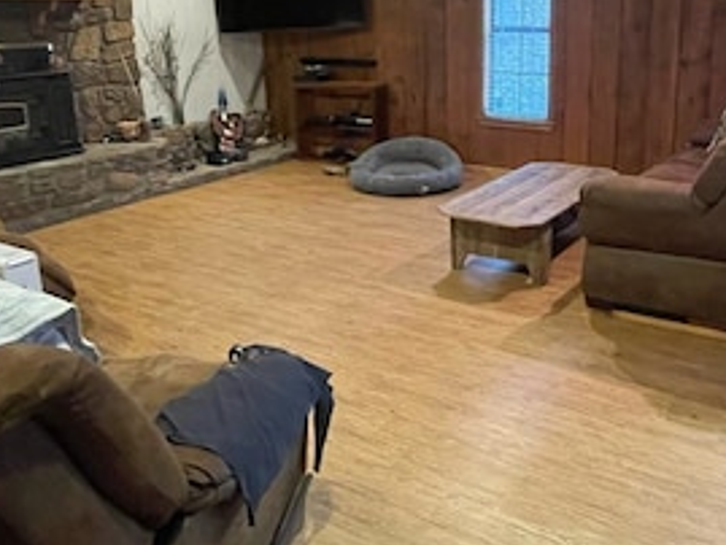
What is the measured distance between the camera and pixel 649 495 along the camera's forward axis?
6.55ft

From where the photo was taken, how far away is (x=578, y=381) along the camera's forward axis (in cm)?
255

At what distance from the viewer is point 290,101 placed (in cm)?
675

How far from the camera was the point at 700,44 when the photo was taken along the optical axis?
433 cm

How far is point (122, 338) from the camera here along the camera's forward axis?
311 cm

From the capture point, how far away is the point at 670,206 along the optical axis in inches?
103

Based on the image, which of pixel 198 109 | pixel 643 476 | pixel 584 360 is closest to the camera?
pixel 643 476

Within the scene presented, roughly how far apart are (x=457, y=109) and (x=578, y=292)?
2.87 m

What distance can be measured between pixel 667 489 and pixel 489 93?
160 inches

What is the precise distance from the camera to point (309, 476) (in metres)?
2.08

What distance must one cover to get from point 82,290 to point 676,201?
284cm

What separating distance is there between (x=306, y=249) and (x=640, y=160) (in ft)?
8.62

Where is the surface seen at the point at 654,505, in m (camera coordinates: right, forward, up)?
(0.82, 1.96, -0.63)

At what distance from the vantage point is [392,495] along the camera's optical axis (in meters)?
2.10

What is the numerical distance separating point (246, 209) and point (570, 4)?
9.23ft

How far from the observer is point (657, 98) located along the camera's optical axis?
183 inches

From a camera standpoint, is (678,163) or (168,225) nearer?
(678,163)

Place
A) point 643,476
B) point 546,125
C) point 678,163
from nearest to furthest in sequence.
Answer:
point 643,476 < point 678,163 < point 546,125

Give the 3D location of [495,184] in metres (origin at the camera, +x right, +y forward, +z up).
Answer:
(0.77, 3.83, 0.52)

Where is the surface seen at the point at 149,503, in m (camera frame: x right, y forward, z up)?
(-0.32, 1.21, -0.35)

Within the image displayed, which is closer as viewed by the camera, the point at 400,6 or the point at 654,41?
the point at 654,41

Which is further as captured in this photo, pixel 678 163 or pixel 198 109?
pixel 198 109

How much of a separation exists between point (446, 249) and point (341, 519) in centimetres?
212
